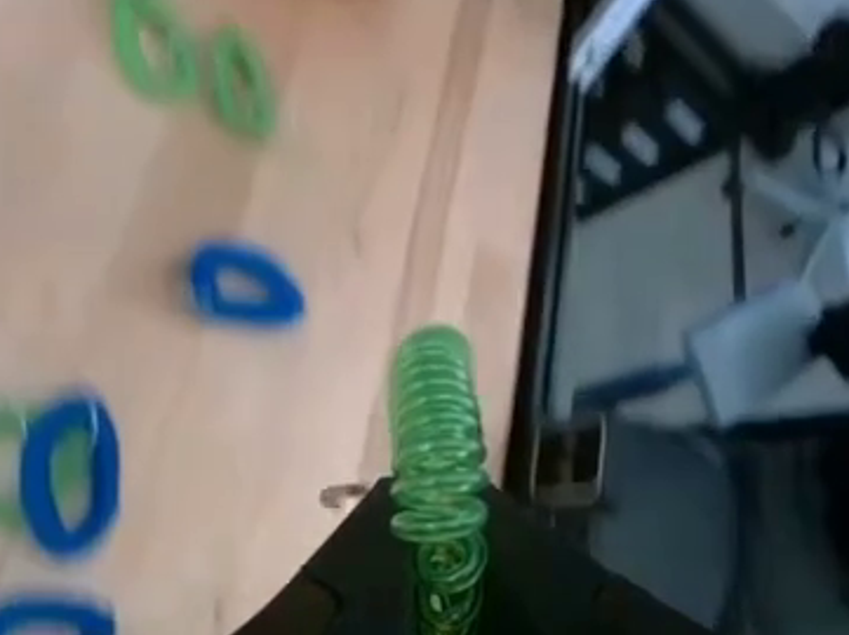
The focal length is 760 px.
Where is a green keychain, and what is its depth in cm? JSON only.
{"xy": [438, 450], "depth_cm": 9.3}
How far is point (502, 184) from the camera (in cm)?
48.2
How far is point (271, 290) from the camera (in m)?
0.354
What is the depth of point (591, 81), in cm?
56.7
